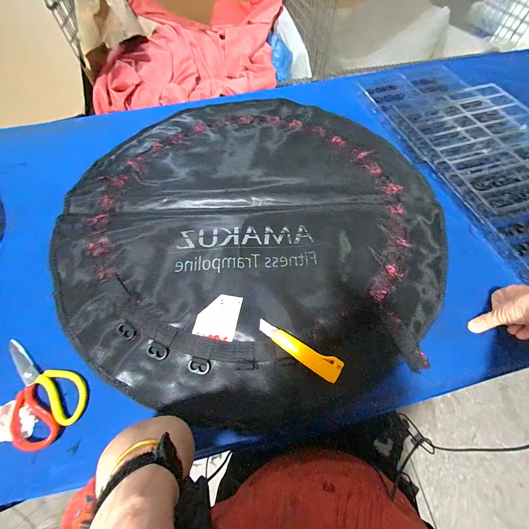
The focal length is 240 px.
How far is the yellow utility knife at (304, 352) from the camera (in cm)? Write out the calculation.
Edges: (259, 329), (341, 372)
Physical size parallel to the image plane: about 16.8 cm
Size in the image = sqrt((341 - 259)^2 + (372 - 329)^2) = 93 px
Distance = focal length * physical size / size in the image = 240 * 16.8 / 93 = 43.4 cm
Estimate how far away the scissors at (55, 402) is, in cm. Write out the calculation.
Edges: (19, 342), (19, 450)
Physical size parallel to the image plane: about 18.5 cm
Size in the image = 450 - 342 = 108 px
Distance = focal length * physical size / size in the image = 240 * 18.5 / 108 = 41.1 cm
